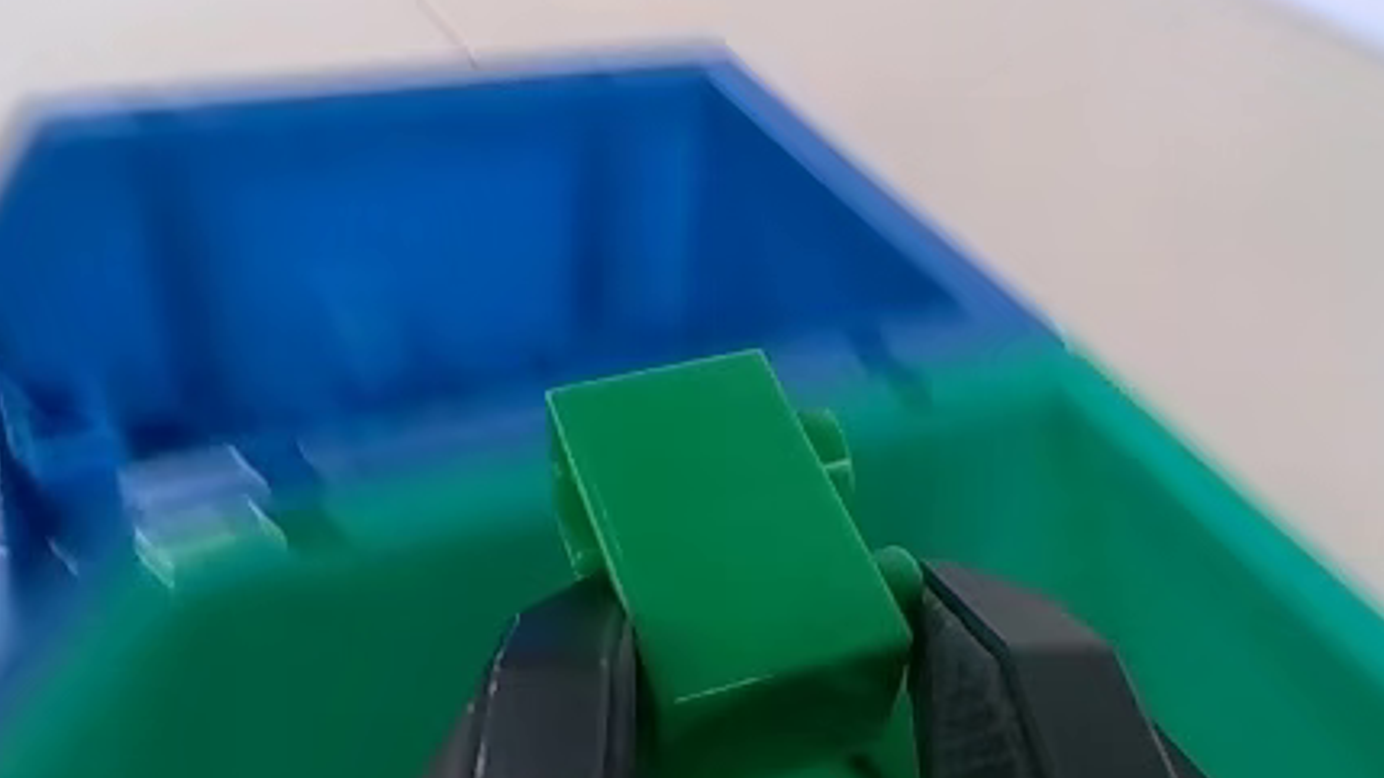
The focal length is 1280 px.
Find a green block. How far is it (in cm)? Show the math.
Pixel: (695, 485)
Edges: (658, 368), (800, 759)
Span in pixels = sqrt((800 - 658)^2 + (759 - 368)^2) = 416 px
Actual span ≈ 3.3 cm
Distance from the camera = focal length * actual span / span in pixels = 1280 * 3.3 / 416 = 10.2 cm
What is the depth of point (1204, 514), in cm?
18.0
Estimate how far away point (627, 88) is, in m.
0.276
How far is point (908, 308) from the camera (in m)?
0.227
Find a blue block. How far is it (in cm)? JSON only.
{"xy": [198, 308], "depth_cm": 25.5}
